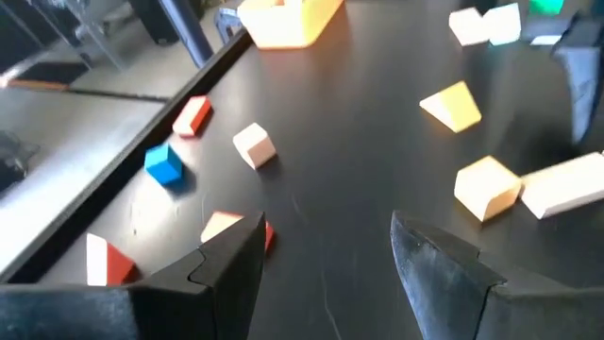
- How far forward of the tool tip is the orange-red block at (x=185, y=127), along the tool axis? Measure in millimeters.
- 307 millimeters
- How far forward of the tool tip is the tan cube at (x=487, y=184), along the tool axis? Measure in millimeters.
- 108 millimeters
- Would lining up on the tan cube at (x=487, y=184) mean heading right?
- yes
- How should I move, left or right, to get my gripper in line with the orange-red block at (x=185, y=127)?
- left
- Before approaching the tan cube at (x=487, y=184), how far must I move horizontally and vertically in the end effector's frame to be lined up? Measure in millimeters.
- 122 millimeters to the right and 28 millimeters down
